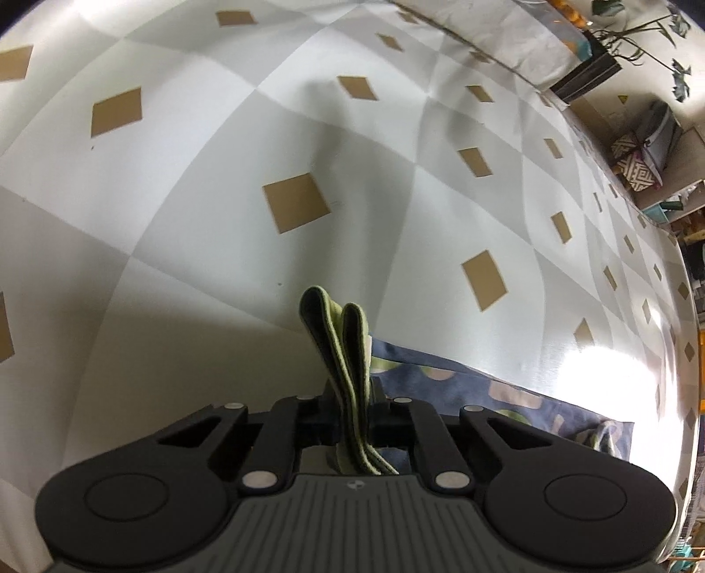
the point at 196,77 z distance from camera ... 20.9 cm
the point at 449,83 depth ... 41.8 cm
the point at 126,223 depth estimate ... 17.2 cm
nearer to lens (the point at 187,136 / the point at 471,85) ... the point at 187,136
d(the point at 196,77, the point at 471,85) ... 43.9 cm
the point at 181,106 z distance from camera ... 20.0 cm
lens-to-point at 237,165 distance ... 22.3 cm
